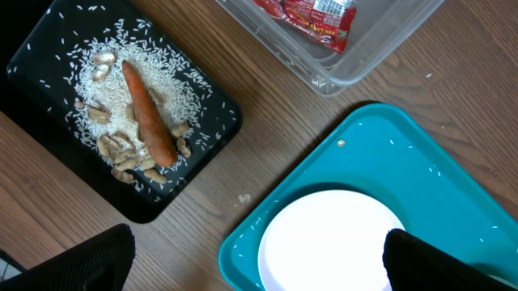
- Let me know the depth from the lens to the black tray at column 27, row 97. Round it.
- 32 cm.
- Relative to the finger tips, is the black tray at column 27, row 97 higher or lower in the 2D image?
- Higher.
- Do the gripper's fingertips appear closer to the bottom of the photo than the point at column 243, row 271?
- No.
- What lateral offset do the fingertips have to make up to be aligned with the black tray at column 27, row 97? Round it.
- 28 cm to the left.
